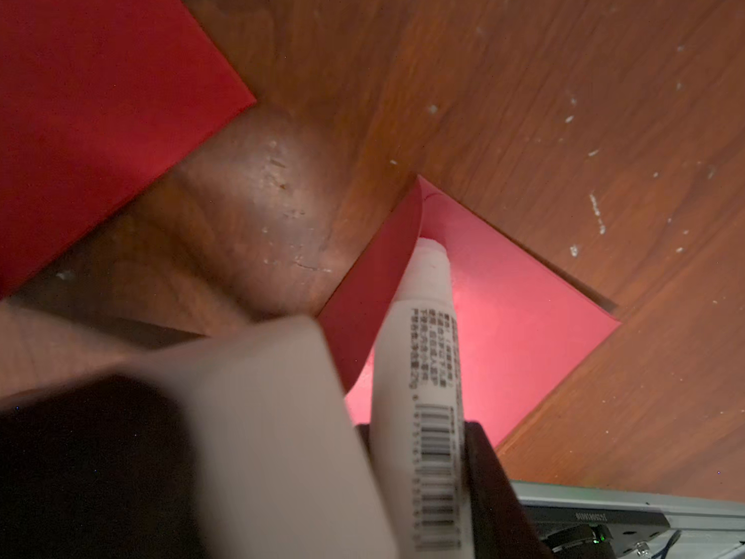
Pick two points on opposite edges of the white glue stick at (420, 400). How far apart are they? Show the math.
Real span ~ 2.2 cm
Edges: (372, 404), (461, 397)
Span in the image = sqrt((461 - 372)**2 + (404 - 397)**2) = 89 px
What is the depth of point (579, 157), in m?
0.110
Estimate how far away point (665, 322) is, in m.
0.164
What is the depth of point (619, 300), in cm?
15.1
